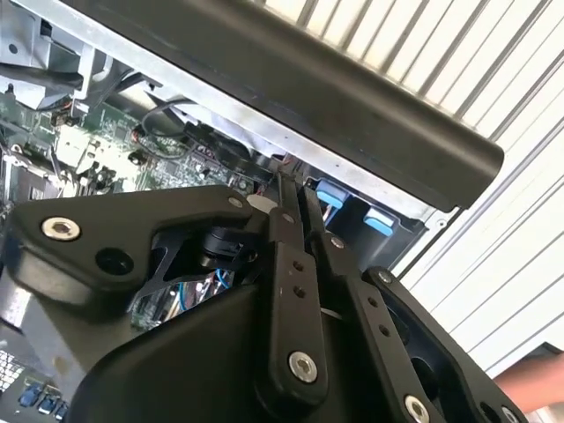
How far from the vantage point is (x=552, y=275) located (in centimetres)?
36.2

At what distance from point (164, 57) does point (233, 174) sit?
189 mm

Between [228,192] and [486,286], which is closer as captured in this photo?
[228,192]

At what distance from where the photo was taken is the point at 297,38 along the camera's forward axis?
155 millimetres

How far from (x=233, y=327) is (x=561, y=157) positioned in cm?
35.3

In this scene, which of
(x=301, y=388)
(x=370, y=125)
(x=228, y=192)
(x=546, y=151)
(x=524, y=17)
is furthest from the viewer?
(x=546, y=151)

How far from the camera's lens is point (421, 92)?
301 mm

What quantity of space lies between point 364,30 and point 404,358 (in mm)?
278

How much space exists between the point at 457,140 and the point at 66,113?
35.5 centimetres

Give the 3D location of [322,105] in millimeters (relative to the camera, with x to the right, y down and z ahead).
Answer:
(19, -48, 158)

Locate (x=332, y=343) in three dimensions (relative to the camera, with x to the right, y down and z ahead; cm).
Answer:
(1.3, 3.2, 8.5)

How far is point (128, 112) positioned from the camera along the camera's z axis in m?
0.343

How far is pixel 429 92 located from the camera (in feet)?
0.983

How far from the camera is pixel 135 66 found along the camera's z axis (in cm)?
16.4

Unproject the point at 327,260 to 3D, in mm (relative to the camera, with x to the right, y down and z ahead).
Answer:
(15, 17, 116)

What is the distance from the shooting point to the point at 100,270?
0.066 metres

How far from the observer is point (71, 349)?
0.201ft

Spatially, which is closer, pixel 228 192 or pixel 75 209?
pixel 75 209

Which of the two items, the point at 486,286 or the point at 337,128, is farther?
the point at 486,286

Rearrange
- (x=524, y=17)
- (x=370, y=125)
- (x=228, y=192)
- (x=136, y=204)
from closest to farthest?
(x=136, y=204), (x=228, y=192), (x=370, y=125), (x=524, y=17)

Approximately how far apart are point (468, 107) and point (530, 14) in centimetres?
7.5

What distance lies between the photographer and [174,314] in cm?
43.3

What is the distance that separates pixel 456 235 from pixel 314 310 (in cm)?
32.9
